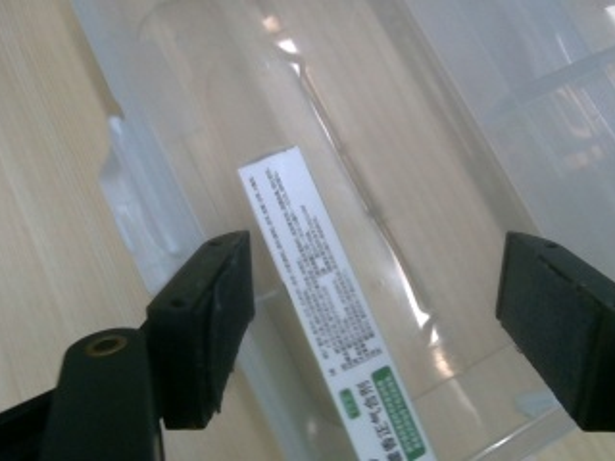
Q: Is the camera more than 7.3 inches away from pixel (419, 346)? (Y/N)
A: Y
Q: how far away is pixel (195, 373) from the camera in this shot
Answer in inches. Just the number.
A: 2.8
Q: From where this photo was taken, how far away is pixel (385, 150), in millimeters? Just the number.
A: 275
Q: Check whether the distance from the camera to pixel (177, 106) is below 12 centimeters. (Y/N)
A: N
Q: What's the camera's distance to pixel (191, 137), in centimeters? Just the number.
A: 27.4
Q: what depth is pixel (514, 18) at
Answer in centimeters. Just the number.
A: 28.8
